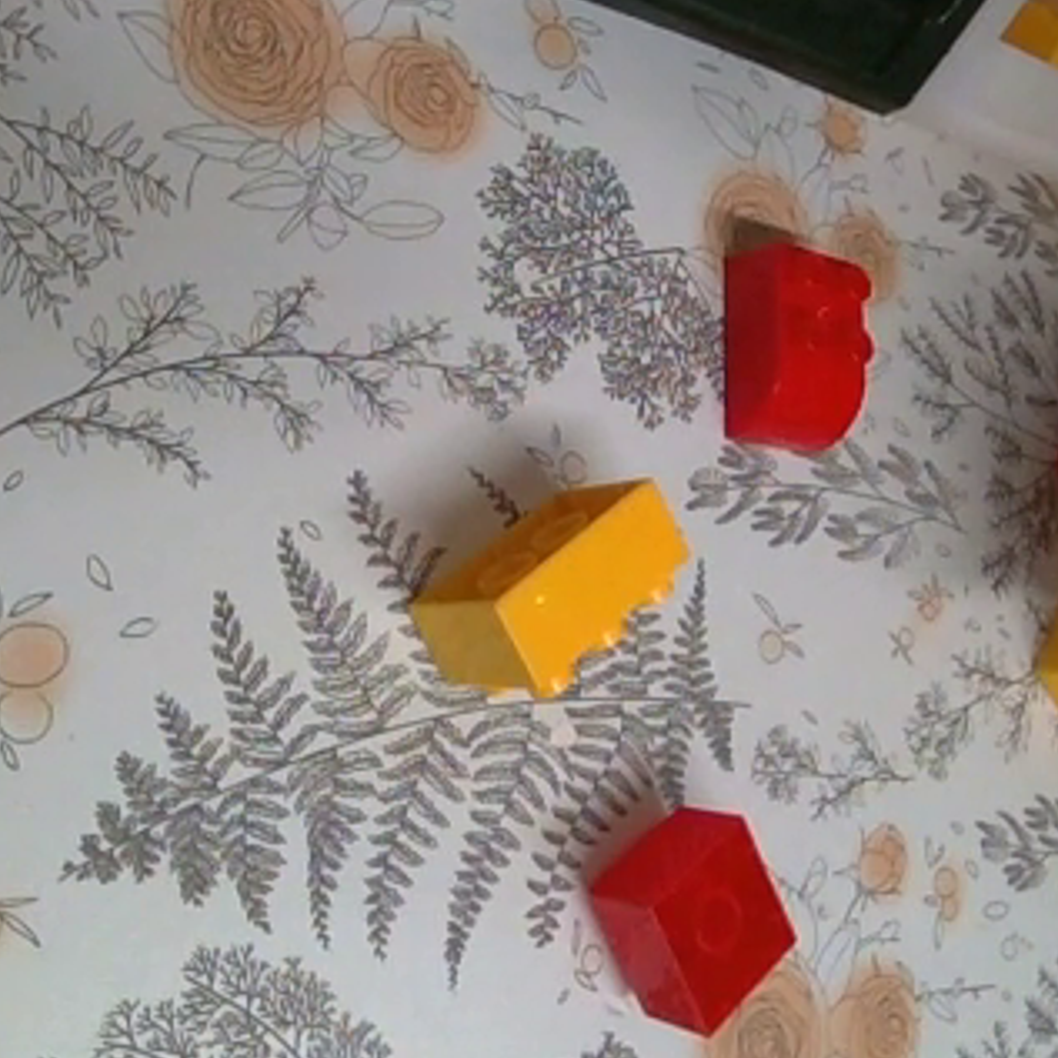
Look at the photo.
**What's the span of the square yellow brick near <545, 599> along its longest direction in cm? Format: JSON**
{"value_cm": 5.5}

